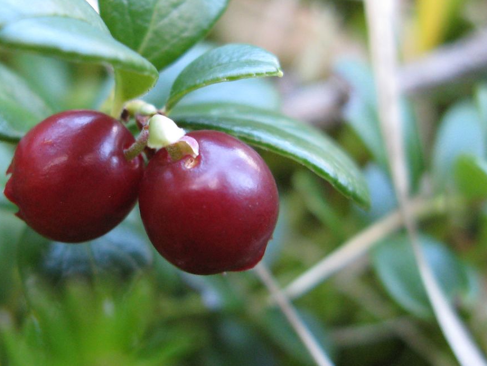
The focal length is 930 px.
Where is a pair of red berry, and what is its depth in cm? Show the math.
Position in the image: (167, 191)
Edges: (12, 163), (276, 219)
Span in the image = √((276 - 12)² + (219 - 163)²) = 270 px
Physical span ≈ 1.6 cm
Depth = focal length · physical span / span in the image = 930 · 1.6 / 270 = 5.5 cm
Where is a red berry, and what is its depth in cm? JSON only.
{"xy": [210, 205], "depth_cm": 5.1}
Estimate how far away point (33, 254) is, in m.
0.063
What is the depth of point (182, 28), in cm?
6.3
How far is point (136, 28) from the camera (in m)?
0.061
